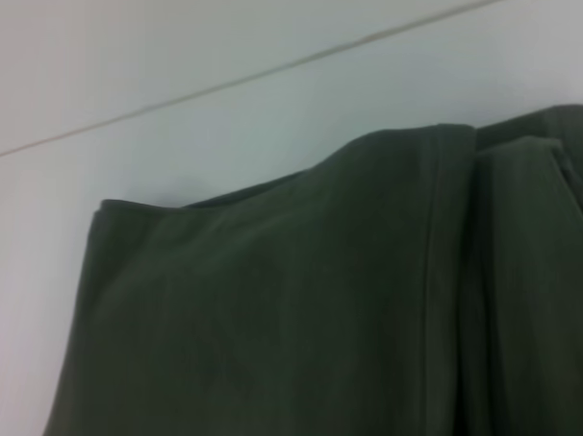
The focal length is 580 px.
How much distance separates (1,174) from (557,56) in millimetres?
454

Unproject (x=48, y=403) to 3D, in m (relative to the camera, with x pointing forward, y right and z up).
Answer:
(0.362, -0.148, -0.114)

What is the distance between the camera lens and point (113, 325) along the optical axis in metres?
0.293

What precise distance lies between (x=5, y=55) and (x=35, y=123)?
5.90 inches

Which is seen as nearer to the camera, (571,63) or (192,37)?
(571,63)

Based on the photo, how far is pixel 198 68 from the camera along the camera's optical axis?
1.334 feet

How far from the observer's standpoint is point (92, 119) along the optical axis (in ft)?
1.518

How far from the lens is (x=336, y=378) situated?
0.207 m

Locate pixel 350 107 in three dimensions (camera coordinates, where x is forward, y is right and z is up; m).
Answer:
(0.313, 0.032, 0.060)

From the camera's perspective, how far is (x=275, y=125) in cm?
34.1

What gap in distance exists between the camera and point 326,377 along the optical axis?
210mm

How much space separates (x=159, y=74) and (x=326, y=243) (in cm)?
25.9

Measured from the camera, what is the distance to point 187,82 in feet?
1.340

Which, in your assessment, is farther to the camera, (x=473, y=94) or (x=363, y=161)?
(x=473, y=94)

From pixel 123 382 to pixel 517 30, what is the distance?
247 mm

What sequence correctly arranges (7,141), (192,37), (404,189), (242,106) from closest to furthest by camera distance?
(404,189)
(242,106)
(192,37)
(7,141)

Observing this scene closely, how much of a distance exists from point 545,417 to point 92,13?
50.0cm

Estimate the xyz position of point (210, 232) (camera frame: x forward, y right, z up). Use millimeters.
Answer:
(295, -41, -8)

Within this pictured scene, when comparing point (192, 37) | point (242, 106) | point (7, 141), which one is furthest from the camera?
point (7, 141)

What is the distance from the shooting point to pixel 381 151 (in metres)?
0.230

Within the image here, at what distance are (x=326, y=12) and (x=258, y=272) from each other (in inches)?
7.20

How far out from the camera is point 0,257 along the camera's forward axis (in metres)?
0.464
